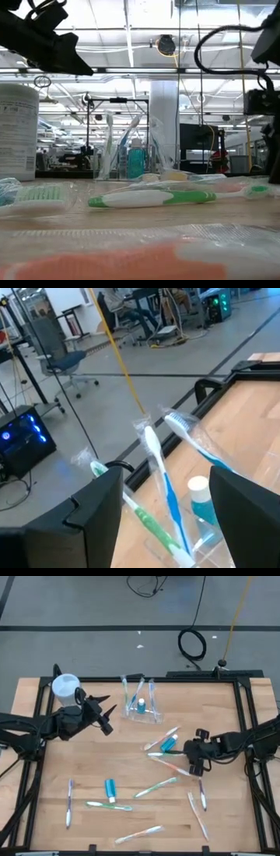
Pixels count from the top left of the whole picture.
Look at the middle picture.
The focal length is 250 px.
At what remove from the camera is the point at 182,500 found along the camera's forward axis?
0.38 m

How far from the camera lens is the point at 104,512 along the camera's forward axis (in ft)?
0.24

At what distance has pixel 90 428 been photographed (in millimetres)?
2597

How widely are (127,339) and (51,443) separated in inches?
132.06

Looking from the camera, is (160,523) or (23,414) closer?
(160,523)

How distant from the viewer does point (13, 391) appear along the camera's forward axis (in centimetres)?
325.5

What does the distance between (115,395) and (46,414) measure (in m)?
0.94

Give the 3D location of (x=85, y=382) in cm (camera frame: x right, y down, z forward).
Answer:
(-84.1, -69.8, 388.1)

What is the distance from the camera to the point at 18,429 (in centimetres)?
218.9

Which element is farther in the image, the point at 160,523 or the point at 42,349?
the point at 42,349

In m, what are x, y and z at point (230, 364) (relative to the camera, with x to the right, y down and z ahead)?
(1.019, -0.712, 2.820)

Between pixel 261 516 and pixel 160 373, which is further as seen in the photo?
pixel 160 373

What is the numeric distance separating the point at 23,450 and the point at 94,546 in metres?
2.40

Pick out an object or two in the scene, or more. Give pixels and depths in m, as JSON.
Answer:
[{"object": "blue toothpaste tube", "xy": [202, 500], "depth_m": 0.266}]

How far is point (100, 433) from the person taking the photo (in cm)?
245.1

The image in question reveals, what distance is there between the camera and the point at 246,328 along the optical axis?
3721 mm

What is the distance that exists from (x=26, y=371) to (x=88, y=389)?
88.2 centimetres

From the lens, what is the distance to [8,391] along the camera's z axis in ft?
10.54
